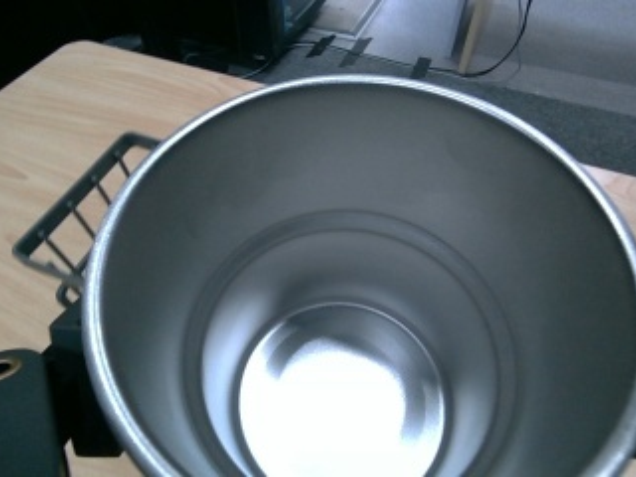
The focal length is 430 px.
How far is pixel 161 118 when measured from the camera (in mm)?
410

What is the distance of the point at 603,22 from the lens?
1.498 m

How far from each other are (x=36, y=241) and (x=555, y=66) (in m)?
1.785

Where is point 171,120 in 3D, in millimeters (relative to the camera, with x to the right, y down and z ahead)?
(-139, -113, 408)

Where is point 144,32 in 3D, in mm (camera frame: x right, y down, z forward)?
(-585, -693, 1431)

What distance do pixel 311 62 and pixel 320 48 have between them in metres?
0.098

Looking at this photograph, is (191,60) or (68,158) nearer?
(68,158)

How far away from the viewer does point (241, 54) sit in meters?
1.527

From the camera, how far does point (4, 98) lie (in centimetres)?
43.7

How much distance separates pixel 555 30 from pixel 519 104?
13.90 inches

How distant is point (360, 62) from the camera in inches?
62.65

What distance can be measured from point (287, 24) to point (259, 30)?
0.160 m

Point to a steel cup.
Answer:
(374, 289)

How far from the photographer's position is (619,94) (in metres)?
1.452

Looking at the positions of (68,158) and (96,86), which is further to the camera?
(96,86)

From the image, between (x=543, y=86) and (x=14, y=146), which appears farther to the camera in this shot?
(x=543, y=86)

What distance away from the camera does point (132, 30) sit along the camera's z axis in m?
1.459

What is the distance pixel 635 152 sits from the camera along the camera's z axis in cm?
130.0
